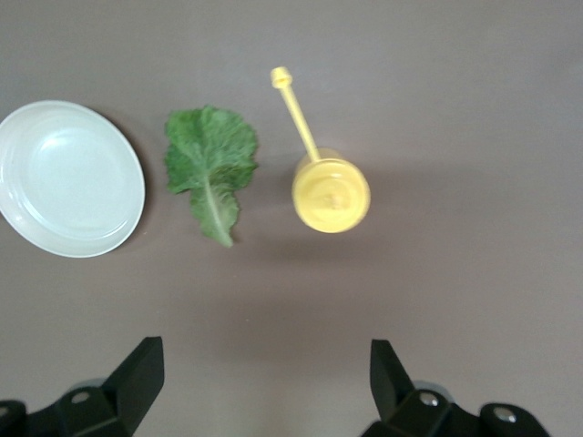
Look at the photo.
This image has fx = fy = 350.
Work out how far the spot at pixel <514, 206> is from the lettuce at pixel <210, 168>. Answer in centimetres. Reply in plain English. ~39.6 centimetres
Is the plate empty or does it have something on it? The plate is empty.
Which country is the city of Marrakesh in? Morocco
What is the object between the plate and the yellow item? A green lettuce leaf
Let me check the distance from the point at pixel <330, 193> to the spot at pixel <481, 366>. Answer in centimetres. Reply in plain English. Just about 42.3 centimetres.
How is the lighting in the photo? Dim and soft, with faint shadows
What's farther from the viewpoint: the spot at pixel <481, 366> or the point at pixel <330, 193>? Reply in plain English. The spot at pixel <481, 366> sits farther back.
